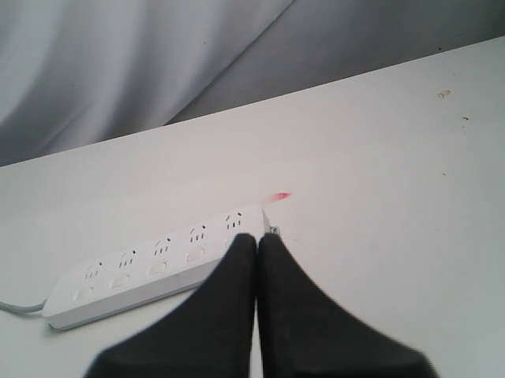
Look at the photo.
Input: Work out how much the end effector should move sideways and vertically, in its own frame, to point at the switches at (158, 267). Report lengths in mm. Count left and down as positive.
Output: [92, 154]
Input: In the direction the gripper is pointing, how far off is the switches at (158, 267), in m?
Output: 0.233
